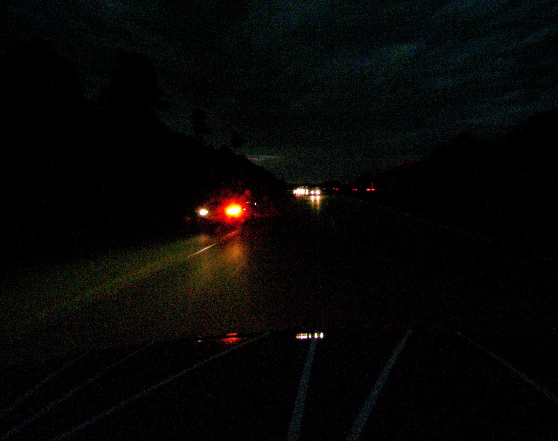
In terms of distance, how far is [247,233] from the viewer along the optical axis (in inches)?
442

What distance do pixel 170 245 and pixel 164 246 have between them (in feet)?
0.60

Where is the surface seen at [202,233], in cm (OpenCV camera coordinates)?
(-299, 48, 1182)

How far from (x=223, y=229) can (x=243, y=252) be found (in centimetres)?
522

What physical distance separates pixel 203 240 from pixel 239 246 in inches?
83.4

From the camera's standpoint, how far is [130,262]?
7571 mm

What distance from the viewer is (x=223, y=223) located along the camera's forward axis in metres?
12.3

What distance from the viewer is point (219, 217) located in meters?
12.3

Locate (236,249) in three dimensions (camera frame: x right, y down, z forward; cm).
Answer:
(-114, 81, 831)

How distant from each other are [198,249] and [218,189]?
56.3 meters

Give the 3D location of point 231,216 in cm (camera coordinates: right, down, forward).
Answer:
(-194, -23, 1234)

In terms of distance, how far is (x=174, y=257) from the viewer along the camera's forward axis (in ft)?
25.6

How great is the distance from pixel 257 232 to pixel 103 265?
5255mm

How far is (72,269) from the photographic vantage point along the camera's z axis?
7269 millimetres

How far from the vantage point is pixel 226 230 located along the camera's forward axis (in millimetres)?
12396

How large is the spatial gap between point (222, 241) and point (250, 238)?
2.97ft

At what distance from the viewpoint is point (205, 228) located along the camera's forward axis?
515 inches

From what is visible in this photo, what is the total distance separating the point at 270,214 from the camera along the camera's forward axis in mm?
18979
